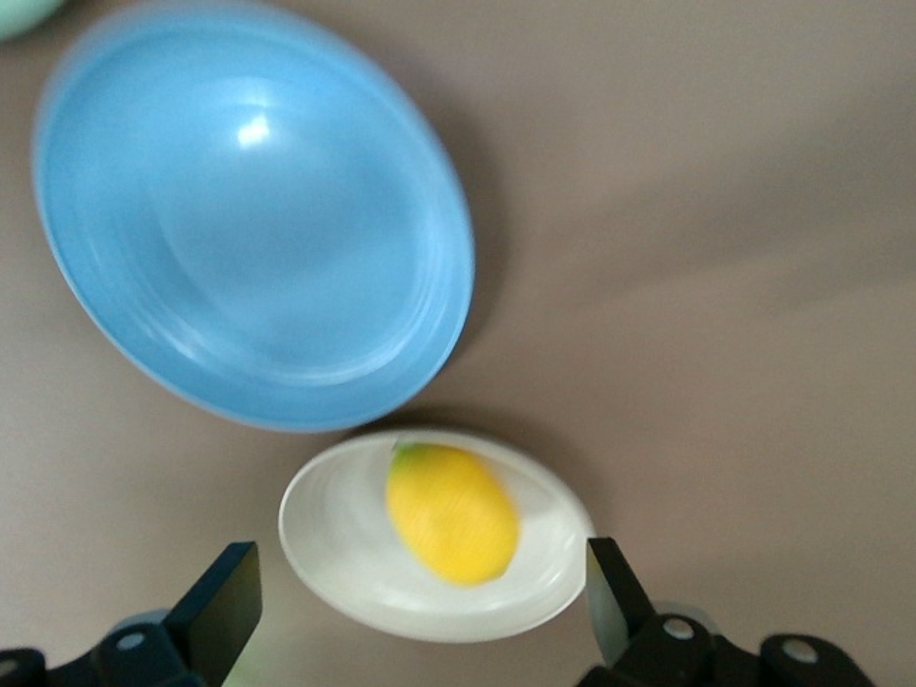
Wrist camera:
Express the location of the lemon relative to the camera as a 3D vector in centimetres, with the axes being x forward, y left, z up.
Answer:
(29.6, 0.5, -9.0)
